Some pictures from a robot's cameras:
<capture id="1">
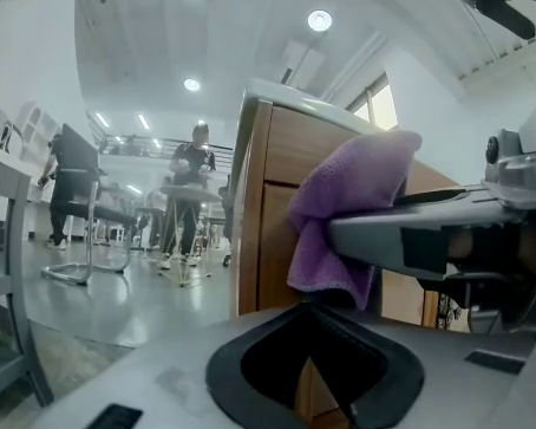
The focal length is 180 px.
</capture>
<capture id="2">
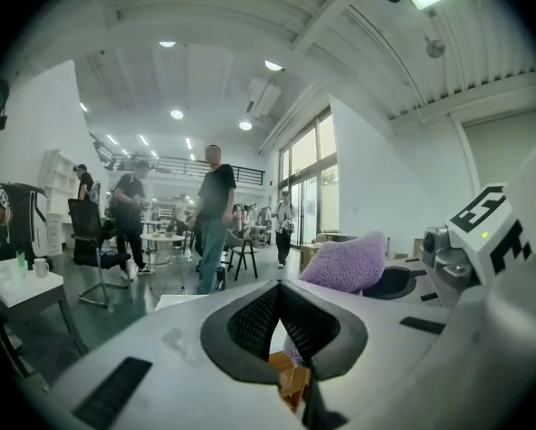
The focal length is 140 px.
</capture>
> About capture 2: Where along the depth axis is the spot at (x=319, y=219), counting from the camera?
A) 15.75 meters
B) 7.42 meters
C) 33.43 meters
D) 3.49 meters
D)
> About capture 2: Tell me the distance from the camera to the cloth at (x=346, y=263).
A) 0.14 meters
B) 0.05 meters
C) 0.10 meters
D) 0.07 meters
C)
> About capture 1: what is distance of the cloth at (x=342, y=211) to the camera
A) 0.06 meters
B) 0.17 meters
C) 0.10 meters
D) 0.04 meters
C)
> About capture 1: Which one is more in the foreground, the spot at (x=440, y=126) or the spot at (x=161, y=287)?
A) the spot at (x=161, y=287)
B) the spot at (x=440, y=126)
A)
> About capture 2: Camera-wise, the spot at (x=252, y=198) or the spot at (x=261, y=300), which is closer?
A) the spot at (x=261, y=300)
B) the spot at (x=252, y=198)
A)
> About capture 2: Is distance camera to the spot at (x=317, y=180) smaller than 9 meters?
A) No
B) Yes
B)
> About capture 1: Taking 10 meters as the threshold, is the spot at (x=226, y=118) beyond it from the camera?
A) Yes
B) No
B)
